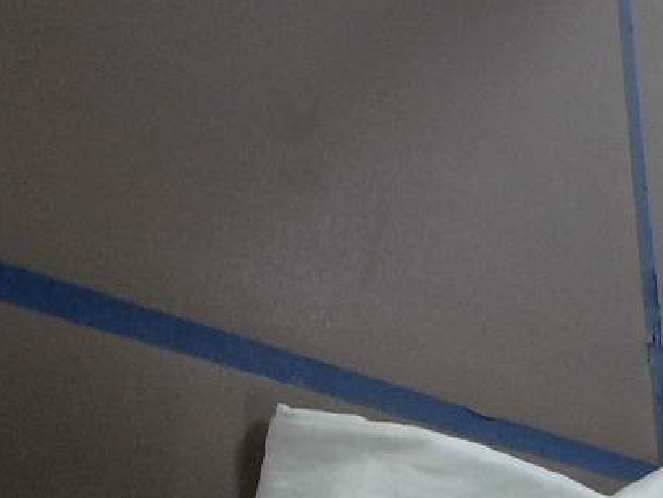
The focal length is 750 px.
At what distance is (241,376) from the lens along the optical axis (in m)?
0.212

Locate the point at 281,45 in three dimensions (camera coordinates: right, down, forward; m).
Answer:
(-0.018, -0.072, 0.272)

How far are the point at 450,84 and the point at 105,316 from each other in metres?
0.177

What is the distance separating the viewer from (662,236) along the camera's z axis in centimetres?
34.9

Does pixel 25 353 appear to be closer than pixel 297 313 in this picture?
Yes

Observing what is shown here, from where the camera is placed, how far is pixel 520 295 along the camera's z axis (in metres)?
0.283

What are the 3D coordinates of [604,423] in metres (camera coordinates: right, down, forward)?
(0.104, 0.066, 0.281)

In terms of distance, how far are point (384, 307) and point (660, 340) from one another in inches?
5.66

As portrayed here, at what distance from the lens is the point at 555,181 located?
1.055 ft

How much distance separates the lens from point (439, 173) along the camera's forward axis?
286 mm

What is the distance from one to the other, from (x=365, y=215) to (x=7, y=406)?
131 millimetres

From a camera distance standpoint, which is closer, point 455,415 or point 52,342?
point 52,342

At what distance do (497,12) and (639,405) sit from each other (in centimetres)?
18.4

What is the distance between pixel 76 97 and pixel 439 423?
150 mm

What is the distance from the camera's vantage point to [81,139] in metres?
0.218

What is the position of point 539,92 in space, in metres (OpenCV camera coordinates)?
(0.093, -0.070, 0.341)

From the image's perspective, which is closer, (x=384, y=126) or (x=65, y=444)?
(x=65, y=444)

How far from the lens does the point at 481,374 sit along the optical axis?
25.8 centimetres

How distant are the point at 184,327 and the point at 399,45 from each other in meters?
0.155

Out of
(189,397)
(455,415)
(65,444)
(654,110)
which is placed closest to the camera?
(65,444)

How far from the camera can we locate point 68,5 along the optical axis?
0.233m

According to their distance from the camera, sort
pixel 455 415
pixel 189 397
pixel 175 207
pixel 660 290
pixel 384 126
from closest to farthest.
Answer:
pixel 189 397 → pixel 175 207 → pixel 455 415 → pixel 384 126 → pixel 660 290

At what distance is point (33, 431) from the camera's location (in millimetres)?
179
